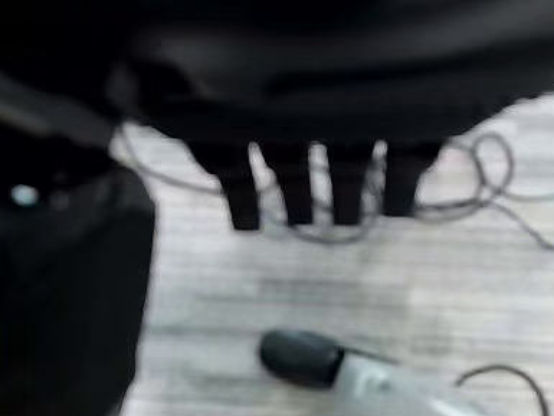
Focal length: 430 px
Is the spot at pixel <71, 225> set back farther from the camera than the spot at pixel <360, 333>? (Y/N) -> N
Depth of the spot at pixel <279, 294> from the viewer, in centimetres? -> 57.5
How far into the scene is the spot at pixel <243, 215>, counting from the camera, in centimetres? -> 15.9
